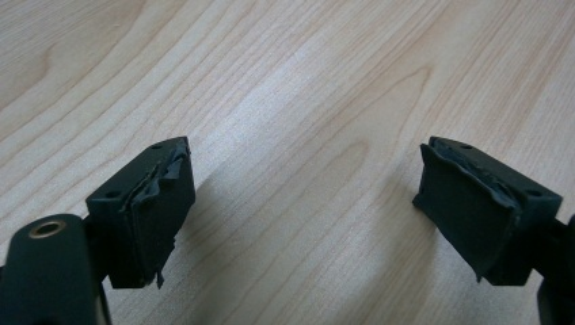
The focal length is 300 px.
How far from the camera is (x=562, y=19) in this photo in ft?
0.453

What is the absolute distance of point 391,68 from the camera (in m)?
0.125

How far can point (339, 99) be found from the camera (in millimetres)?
118

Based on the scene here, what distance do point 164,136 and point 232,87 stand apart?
33 millimetres

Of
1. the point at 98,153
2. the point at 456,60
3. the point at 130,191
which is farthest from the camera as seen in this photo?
the point at 456,60

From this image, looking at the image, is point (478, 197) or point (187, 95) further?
point (187, 95)

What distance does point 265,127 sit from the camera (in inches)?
4.41

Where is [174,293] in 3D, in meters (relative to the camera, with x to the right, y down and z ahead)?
(-0.034, 0.039, 0.088)

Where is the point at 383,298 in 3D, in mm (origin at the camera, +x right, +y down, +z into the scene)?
(29, 41, 88)

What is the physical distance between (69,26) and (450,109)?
171mm

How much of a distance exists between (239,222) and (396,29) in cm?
11.1

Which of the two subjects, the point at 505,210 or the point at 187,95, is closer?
the point at 505,210

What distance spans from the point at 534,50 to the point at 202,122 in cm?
14.8

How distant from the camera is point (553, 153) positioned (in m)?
0.109

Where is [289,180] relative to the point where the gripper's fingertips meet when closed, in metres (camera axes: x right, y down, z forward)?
(-0.009, 0.004, -0.008)

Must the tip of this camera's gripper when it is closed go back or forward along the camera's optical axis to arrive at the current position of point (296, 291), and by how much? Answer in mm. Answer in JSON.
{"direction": "back", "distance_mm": 23}

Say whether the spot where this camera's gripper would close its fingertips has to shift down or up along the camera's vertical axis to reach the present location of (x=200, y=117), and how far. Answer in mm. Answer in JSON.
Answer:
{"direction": "up", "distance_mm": 20}

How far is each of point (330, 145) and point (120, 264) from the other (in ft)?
0.247

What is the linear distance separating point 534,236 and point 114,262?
0.089 meters

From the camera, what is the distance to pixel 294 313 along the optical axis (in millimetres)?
86

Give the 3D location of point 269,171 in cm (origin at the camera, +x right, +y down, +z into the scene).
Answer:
(-0.7, 0.3, 10.5)

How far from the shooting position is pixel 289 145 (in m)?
0.109

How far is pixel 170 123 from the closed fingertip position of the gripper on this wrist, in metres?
0.057

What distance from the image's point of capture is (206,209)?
3.89 inches

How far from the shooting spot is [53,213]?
0.321ft

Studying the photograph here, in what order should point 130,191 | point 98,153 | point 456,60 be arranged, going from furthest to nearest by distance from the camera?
point 456,60, point 98,153, point 130,191

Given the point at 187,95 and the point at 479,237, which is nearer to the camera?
the point at 479,237
